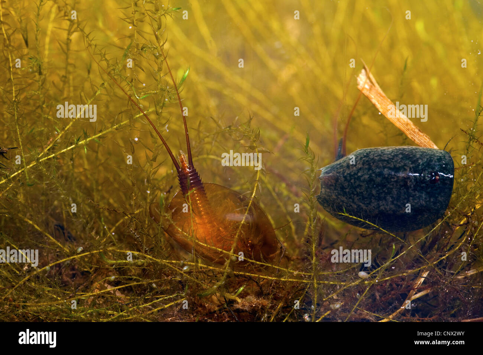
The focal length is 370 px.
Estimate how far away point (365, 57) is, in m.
0.091
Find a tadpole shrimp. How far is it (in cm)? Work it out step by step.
Location: (211, 210)
Endpoints: (93, 57), (259, 262)
Apparent size = sqrt((259 - 93)**2 + (262 - 57)**2) = 264 px
True size ~ 5.0 cm
Distance from the camera = focal length * true size / apparent size = 370 * 5.0 / 264 = 7.0 cm
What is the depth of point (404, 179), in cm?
6.8
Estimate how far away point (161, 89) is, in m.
0.070
